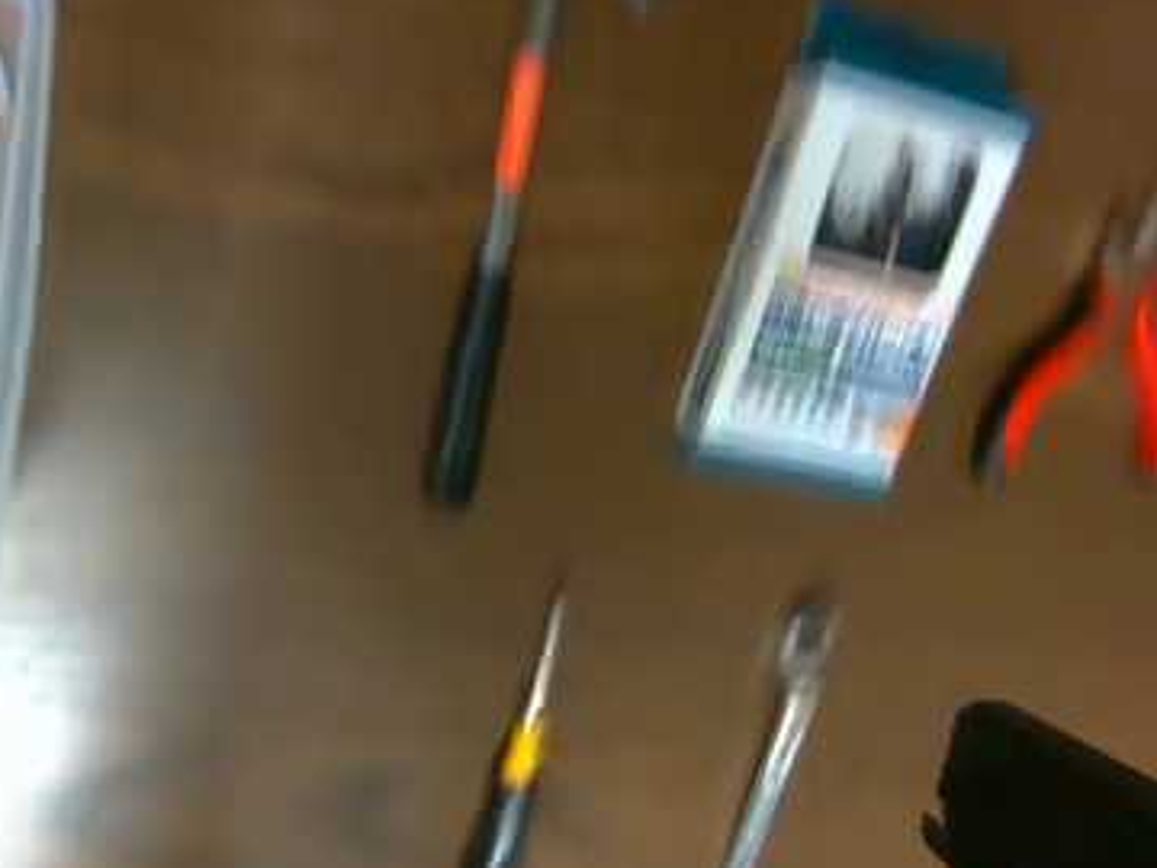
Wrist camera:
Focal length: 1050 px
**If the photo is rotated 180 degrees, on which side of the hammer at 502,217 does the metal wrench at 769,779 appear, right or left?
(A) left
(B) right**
(A)

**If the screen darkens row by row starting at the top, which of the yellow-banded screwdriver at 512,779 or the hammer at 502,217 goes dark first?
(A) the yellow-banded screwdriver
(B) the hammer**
(B)

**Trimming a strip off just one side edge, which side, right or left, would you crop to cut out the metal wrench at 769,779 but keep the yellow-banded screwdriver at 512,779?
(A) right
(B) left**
(A)

